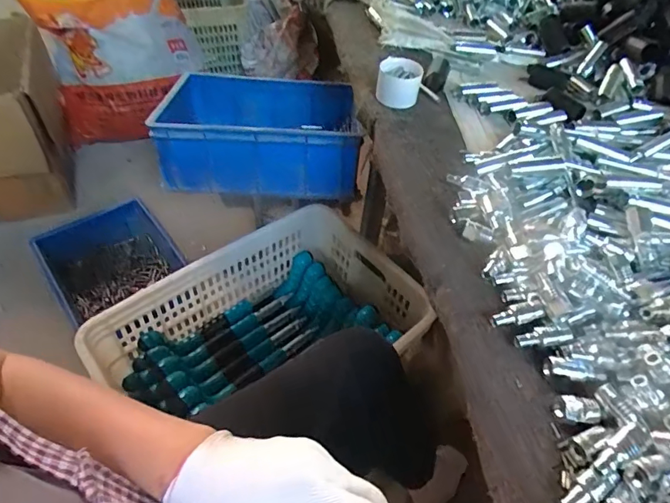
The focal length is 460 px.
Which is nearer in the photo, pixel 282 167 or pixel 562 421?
pixel 562 421

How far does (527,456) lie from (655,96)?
67.4 centimetres

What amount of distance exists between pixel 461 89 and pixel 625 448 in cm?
55.2

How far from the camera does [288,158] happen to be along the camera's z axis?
0.873 meters

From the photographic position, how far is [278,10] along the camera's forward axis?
64.87 inches

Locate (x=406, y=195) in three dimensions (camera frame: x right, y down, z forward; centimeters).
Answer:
(9.1, -7.1, 58.4)

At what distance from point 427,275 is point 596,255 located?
185 millimetres

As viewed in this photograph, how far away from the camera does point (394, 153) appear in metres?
0.641

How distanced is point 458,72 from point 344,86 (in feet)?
0.996

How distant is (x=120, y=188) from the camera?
1387 mm

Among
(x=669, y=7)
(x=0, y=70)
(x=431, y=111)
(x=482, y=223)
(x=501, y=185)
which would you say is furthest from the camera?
(x=0, y=70)

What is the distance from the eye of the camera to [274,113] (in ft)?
3.497

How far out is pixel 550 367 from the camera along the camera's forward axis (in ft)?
1.359

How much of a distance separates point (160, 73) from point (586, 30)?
1224 millimetres

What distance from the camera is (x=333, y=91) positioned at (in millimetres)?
1016

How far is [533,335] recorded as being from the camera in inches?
17.14

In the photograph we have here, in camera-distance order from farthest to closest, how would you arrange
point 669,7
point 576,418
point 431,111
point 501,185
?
point 669,7, point 431,111, point 501,185, point 576,418

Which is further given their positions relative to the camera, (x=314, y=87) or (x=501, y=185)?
(x=314, y=87)

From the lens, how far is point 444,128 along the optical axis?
673 millimetres

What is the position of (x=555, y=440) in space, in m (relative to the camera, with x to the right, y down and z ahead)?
(0.185, 0.158, 0.385)

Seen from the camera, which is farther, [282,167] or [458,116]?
[282,167]

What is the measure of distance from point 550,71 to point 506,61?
0.077 meters

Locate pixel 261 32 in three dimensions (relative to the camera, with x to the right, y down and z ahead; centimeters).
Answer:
(-25.9, -76.7, 160.5)
